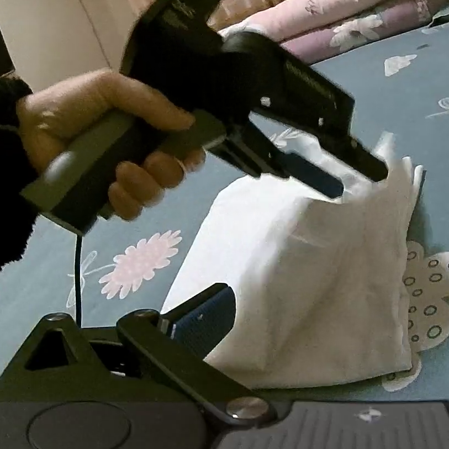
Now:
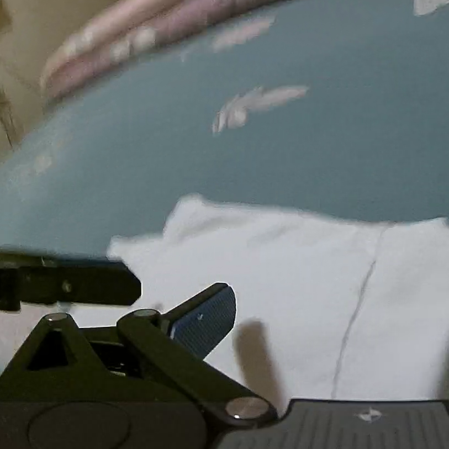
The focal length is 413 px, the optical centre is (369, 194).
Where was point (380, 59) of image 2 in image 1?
[366, 103]
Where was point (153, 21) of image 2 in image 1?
hidden
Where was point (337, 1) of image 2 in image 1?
[328, 72]
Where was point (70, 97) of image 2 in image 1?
hidden
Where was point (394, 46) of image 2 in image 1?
[374, 96]
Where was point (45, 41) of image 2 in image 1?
hidden
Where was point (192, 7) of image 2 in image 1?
hidden
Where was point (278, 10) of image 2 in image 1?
hidden
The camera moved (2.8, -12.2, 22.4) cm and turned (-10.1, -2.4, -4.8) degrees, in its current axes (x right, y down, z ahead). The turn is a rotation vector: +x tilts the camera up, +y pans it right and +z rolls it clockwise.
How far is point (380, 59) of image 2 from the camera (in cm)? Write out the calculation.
Same point in image 1: (366, 103)
Lens distortion: too large to triangulate
Estimated depth ~ 38.4 cm
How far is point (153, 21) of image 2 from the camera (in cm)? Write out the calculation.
Same point in image 1: hidden, so can't triangulate
Estimated depth ~ 97.7 cm
